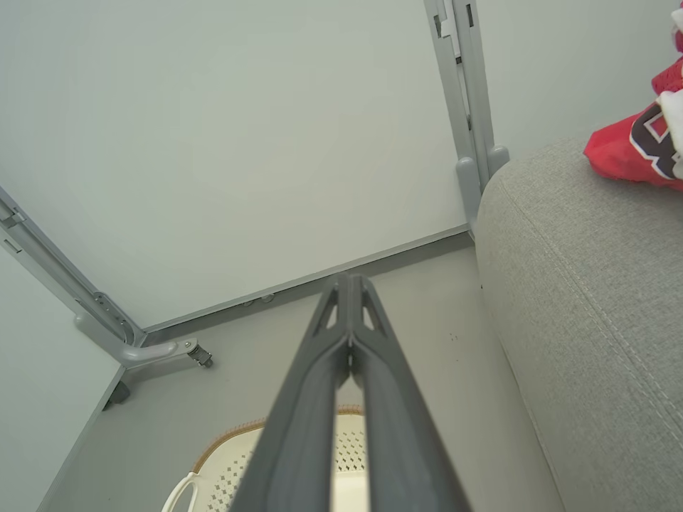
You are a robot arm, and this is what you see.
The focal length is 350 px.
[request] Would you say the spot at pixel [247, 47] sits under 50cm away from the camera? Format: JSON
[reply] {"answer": false}
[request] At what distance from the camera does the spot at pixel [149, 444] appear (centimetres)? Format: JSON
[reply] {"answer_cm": 75.8}
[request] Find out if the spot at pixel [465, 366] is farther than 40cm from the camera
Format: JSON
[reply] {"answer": true}
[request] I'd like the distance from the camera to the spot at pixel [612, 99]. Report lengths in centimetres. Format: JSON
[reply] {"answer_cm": 66.2}
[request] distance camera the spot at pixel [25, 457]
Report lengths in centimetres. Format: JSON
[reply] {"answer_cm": 61.6}
